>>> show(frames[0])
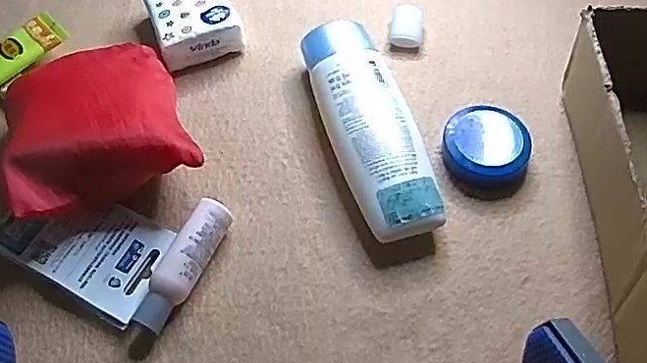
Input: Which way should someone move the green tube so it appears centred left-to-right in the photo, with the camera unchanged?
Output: right
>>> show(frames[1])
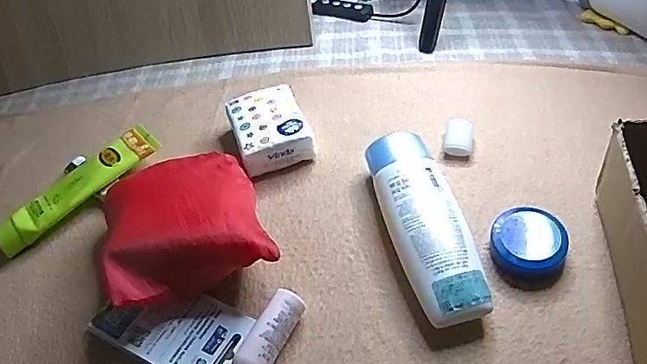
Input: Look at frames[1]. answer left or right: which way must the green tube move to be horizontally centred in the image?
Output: right
